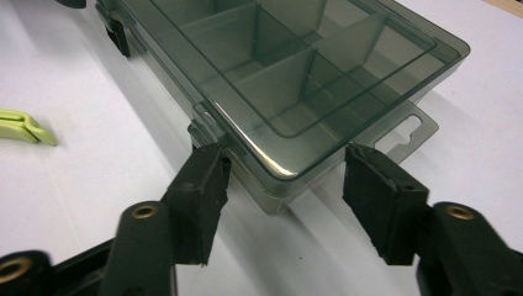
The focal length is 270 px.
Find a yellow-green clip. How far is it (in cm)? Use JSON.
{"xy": [20, 127], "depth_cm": 13.4}
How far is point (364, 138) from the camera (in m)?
0.113
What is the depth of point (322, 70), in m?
0.139
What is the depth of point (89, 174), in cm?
13.7
